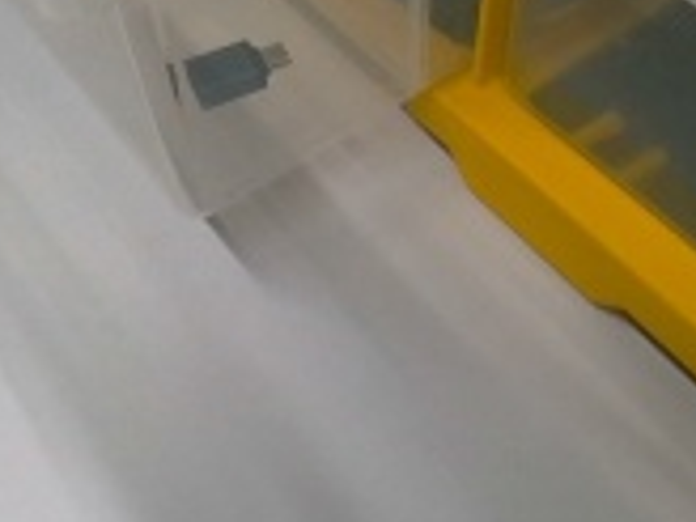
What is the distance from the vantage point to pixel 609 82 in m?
0.21

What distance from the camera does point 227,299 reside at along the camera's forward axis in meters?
0.23

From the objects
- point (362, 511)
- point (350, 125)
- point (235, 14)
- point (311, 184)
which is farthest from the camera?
point (311, 184)

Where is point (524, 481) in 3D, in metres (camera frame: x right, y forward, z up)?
(0.039, 0.206, -0.049)

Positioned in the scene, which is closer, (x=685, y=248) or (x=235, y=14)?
(x=235, y=14)

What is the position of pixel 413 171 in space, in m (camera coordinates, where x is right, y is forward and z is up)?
(0.018, 0.258, 0.024)

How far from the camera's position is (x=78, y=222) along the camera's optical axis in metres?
0.25

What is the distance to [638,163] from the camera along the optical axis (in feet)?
0.70

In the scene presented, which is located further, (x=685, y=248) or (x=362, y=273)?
(x=362, y=273)

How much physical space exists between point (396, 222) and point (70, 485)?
107 millimetres

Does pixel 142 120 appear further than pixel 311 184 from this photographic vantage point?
No

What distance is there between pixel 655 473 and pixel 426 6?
11.8 centimetres

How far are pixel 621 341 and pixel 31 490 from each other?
0.472 feet

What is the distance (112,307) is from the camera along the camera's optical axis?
0.23 m

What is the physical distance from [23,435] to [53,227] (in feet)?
0.20

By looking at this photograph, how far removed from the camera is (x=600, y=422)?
213mm

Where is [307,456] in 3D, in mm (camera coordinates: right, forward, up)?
(-9, 210, -45)

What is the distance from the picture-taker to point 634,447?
210 millimetres

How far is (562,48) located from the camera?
21.6 cm

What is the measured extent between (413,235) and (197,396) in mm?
71

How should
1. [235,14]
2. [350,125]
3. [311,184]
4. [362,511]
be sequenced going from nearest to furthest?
[235,14]
[362,511]
[350,125]
[311,184]

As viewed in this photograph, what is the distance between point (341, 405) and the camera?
21.7cm

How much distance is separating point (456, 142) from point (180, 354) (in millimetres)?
91
